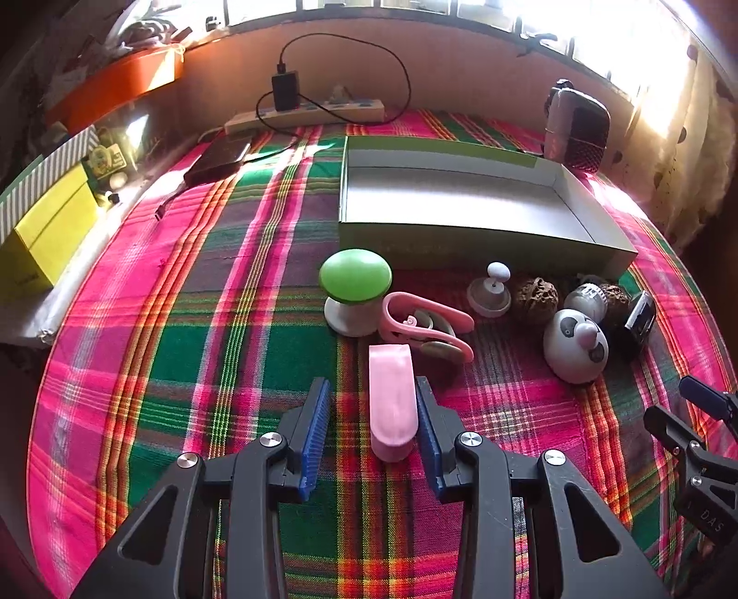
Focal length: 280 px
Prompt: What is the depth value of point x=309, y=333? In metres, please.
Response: About 0.145 metres.

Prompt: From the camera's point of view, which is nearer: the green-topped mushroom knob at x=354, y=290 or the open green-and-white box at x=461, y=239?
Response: The green-topped mushroom knob.

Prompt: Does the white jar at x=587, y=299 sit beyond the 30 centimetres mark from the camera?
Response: No.

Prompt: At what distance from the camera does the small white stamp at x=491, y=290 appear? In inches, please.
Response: About 5.5 inches.

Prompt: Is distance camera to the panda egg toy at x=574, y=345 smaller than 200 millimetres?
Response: Yes.

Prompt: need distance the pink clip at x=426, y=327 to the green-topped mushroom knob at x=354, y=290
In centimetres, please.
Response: About 3.9 centimetres.

